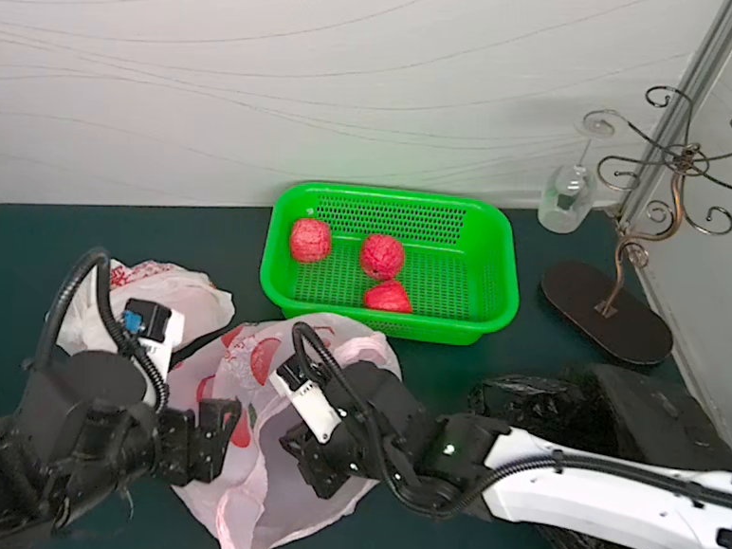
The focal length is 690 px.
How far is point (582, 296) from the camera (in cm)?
109.7
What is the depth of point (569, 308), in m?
1.085
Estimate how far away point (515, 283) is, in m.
1.022
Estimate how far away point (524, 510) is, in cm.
55.2
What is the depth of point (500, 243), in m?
1.078
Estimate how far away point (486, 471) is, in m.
0.571
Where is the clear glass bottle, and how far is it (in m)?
(567, 200), 0.978 m
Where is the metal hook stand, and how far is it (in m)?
(689, 165), 0.858 m
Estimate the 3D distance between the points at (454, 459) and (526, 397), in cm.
34.6
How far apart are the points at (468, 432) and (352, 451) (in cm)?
12.9
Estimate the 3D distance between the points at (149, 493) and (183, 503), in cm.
25.0
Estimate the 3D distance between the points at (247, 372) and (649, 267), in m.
0.807
